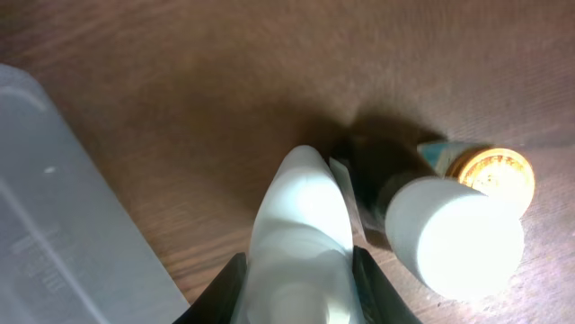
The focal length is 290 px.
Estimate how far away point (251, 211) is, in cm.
18.5
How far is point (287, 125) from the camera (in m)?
0.179
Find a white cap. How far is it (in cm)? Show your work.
Location: (454, 230)
Edge pixels: (430, 288), (473, 190)
Size in the image = √((473 − 430)² + (288 − 190)²) = 107 px
Real size ≈ 2.8 cm
Depth = focal length × real size ÷ size in the image = 290 × 2.8 ÷ 107 = 7.6 cm
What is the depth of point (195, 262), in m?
0.189
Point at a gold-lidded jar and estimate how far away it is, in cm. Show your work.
Location: (494, 170)
Edge pixels: (462, 153), (533, 193)
Size in the image = √((533 − 462)² + (193 − 153)²) = 81 px
Real size ≈ 3.7 cm
Depth = focal length × real size ÷ size in the image = 290 × 3.7 ÷ 81 = 13.2 cm
